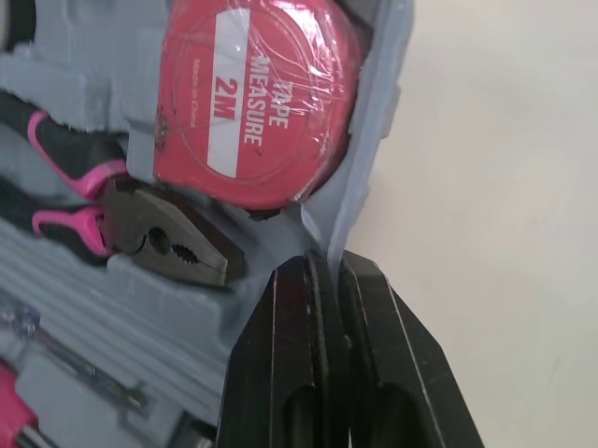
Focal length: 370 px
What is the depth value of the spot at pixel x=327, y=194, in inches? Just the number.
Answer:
3.5
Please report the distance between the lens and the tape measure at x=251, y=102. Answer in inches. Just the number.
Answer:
3.4
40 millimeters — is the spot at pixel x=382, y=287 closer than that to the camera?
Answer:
Nope
